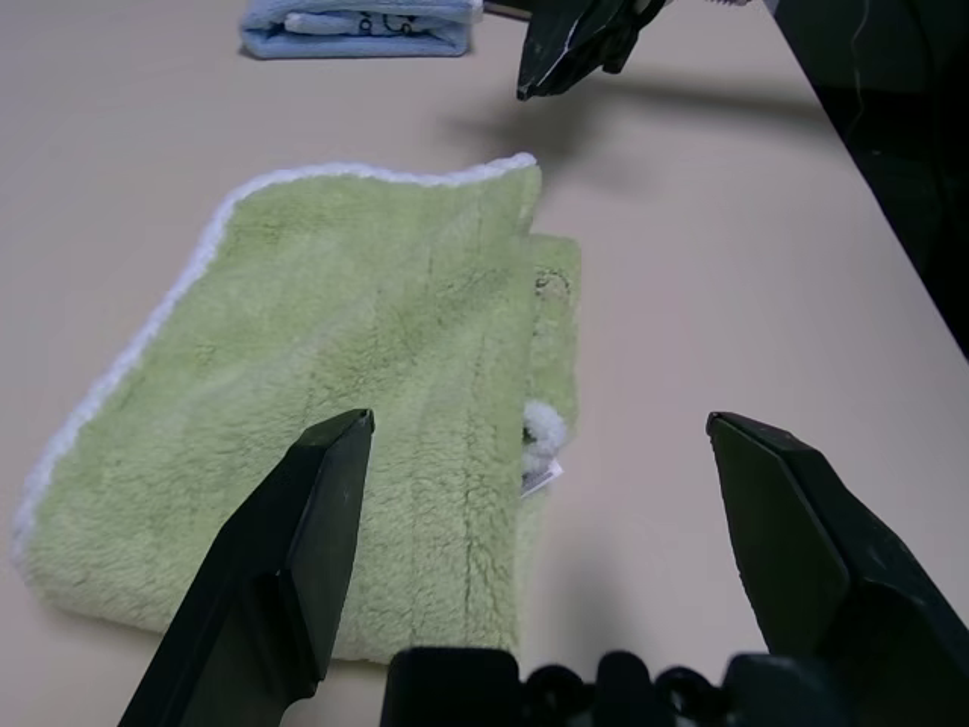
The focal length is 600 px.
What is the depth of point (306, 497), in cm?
8.8
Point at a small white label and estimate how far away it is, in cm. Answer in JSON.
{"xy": [536, 480], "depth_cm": 20.7}
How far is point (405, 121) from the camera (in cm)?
38.5
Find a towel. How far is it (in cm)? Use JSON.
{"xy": [280, 29], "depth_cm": 44.9}
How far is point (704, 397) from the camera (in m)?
0.238
